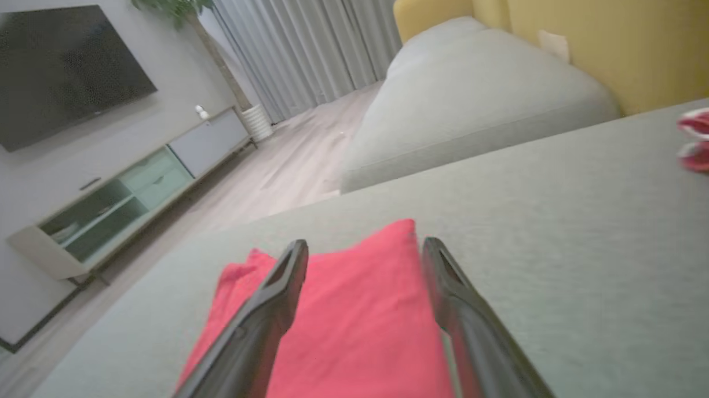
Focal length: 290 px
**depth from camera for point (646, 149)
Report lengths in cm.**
25.4 cm

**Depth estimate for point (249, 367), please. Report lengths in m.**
0.060 m

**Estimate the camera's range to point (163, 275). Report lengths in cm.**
48.9 cm

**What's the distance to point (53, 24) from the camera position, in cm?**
193.9 cm

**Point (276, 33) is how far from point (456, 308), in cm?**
423.8 cm

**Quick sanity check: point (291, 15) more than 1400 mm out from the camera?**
yep

